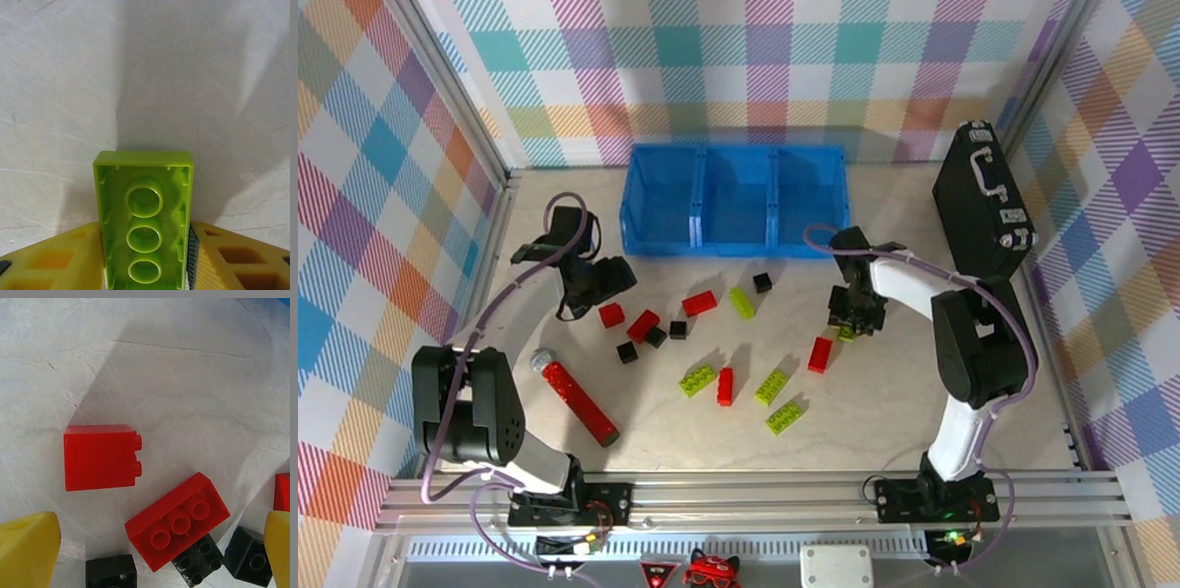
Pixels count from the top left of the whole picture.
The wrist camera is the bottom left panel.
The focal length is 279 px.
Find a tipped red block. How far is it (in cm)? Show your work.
Pixel: (101, 457)
Edges: (63, 458), (136, 456)
Apparent size = sqrt((136 - 63)^2 + (458 - 456)^2) = 73 px
True size ≈ 3.9 cm
Depth = focal length * true size / apparent size = 279 * 3.9 / 73 = 14.9 cm
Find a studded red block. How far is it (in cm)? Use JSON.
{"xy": [177, 520], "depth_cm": 18.4}
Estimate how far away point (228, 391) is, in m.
0.20
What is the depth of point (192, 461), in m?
0.20
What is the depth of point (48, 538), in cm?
8.5
